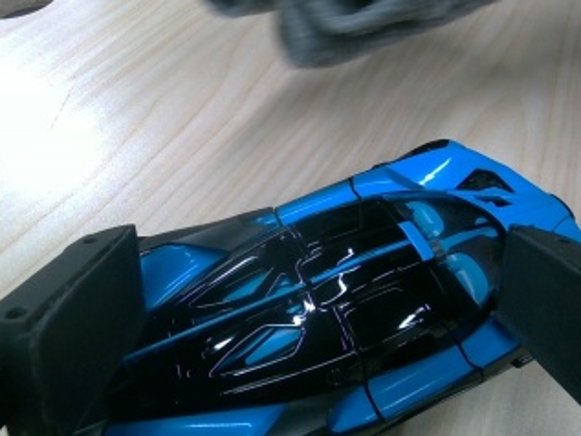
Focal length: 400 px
In this image, the depth of the car at pixel column 332, row 301 is roughly 0.092 m.
The estimated distance from the car at pixel column 332, row 301 to the surface at column 90, row 83 is 0.163 m.
The surface at column 224, row 405 is at a depth of 0.083 m.
Of the surface at column 431, row 74 and the surface at column 464, row 207, the camera is closer to the surface at column 464, row 207.
In this image, the surface at column 90, row 83 is behind the surface at column 110, row 251 by roughly 0.114 m.
Seen from the camera, the surface at column 109, row 70 lies at a depth of 0.192 m.
The distance separating the surface at column 110, row 251 and the surface at column 32, row 55 is roughly 0.183 m.
